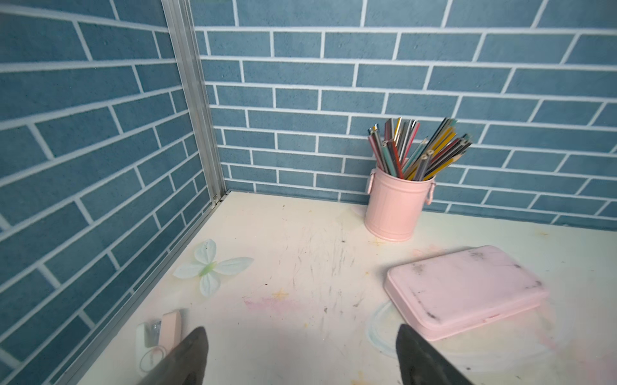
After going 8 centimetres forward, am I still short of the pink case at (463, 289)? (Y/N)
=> Y
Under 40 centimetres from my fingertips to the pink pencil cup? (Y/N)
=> Y
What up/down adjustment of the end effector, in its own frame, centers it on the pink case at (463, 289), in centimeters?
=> Move 12.6 centimetres down.
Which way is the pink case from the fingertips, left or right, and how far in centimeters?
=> 21.7 centimetres right, approximately.
